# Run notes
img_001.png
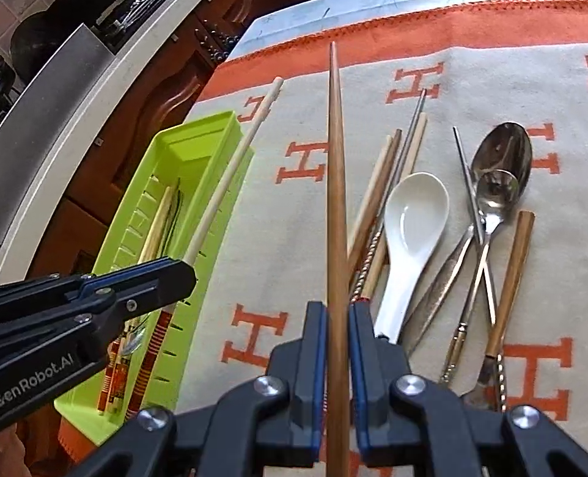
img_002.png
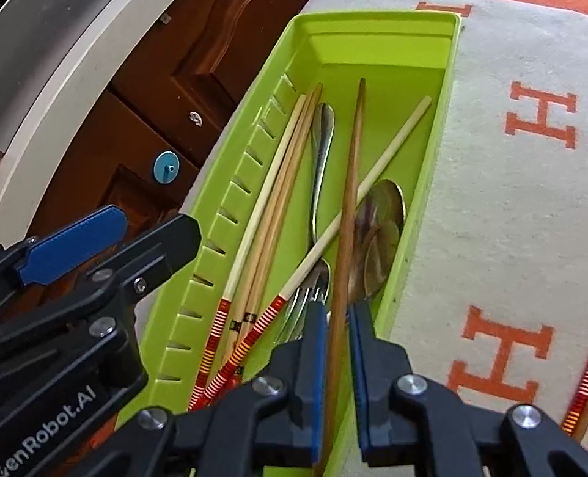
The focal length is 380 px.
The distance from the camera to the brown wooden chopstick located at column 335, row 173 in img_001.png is 5.8 inches.
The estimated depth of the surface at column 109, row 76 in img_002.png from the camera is 11.0 inches.
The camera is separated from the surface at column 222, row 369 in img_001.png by 9.8 inches.
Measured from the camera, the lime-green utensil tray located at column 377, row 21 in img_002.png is 8.2 inches away.
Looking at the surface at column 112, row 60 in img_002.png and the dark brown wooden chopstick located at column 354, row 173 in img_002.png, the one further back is the surface at column 112, row 60 in img_002.png.
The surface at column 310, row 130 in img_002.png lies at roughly 9.5 inches from the camera.
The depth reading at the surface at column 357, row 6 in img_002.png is 10.9 inches.
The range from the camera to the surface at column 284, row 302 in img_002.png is 7.9 inches.
